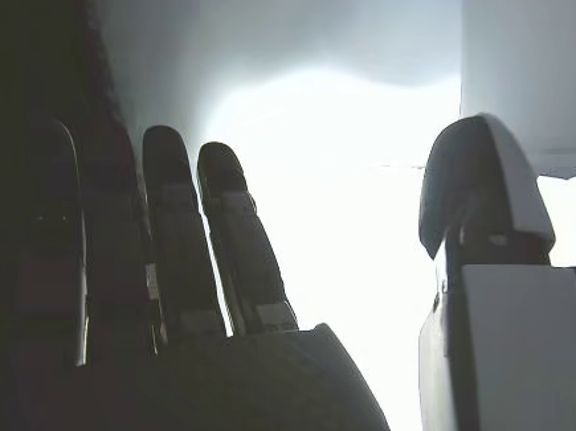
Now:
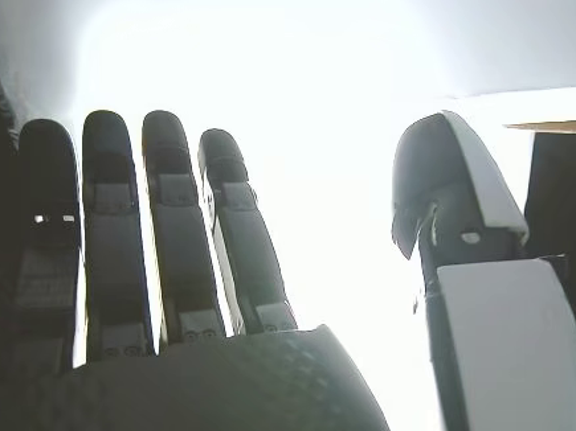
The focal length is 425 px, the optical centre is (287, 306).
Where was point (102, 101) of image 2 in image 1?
hidden
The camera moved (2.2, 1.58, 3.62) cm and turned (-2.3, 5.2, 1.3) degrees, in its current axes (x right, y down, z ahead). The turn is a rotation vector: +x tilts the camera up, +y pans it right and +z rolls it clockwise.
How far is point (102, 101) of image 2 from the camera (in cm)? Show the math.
Match in image 1: hidden, so can't triangulate
Estimated depth ≈ 25.9 cm
